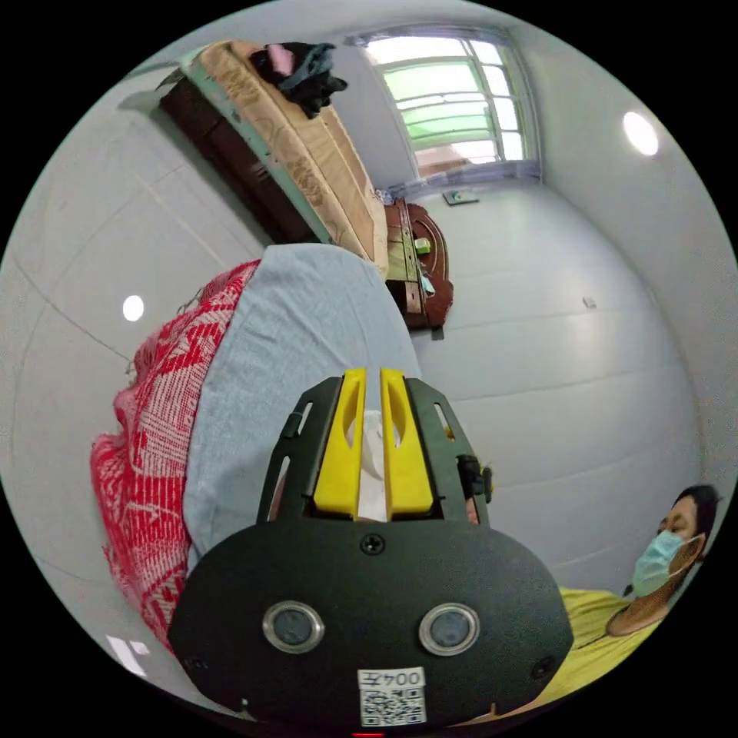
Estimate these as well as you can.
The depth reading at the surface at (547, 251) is 6.5 ft.
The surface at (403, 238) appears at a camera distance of 8.6 ft.
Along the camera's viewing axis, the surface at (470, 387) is 6.0 ft out.
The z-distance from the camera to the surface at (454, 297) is 7.4 ft.
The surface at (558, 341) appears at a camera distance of 5.3 ft.
